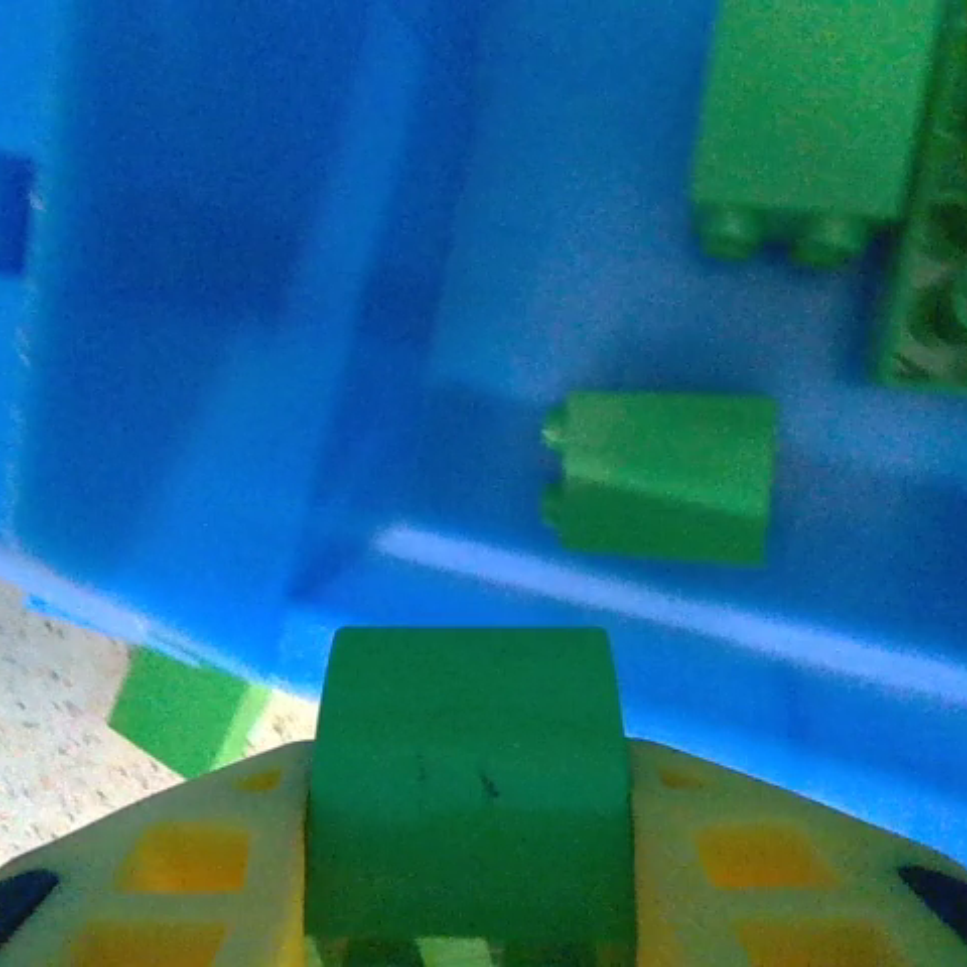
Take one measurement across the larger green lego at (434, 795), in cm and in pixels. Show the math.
True size ≈ 3.0 cm
Edges: (311, 795), (629, 795)
Apparent size = 629 − 311 = 318 px
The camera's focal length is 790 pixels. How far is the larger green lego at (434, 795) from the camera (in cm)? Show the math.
Depth = focal length × true size ÷ apparent size = 790 × 3.0 ÷ 318 = 7.5 cm
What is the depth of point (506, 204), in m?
0.16
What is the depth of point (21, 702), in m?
0.22
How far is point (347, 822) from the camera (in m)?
0.07
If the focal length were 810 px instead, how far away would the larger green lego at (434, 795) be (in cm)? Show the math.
Depth = focal length × true size ÷ apparent size = 810 × 3.0 ÷ 318 = 7.6 cm
